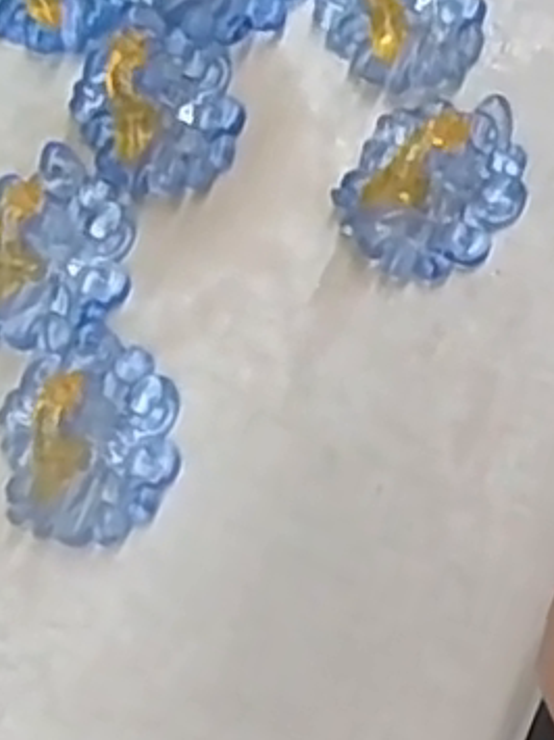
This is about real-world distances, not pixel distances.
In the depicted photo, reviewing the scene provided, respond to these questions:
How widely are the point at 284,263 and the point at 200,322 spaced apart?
19 millimetres

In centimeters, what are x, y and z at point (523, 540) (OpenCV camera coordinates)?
(4.3, 3.0, 21.1)

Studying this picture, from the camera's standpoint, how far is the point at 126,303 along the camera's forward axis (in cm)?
22.8

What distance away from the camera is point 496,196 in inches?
8.91

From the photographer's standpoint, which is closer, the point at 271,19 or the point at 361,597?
the point at 361,597

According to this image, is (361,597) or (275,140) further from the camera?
(275,140)

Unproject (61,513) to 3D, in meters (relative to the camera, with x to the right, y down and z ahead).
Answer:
(-0.037, 0.025, 0.214)

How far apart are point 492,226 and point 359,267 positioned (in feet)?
0.086

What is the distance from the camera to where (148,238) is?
0.231 meters

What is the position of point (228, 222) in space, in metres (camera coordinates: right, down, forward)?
(-0.009, -0.028, 0.230)

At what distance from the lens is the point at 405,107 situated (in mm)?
228

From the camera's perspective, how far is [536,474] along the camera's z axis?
21.4 centimetres

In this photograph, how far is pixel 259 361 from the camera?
22.3 cm

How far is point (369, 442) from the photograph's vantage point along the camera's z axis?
0.713 ft

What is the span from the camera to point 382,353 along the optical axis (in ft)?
0.726

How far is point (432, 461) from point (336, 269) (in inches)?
1.58

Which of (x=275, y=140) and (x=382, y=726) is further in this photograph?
(x=275, y=140)

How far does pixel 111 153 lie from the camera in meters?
0.229

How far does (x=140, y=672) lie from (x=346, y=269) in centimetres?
8.0

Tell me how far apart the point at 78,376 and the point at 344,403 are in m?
0.048

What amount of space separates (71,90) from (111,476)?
75 mm
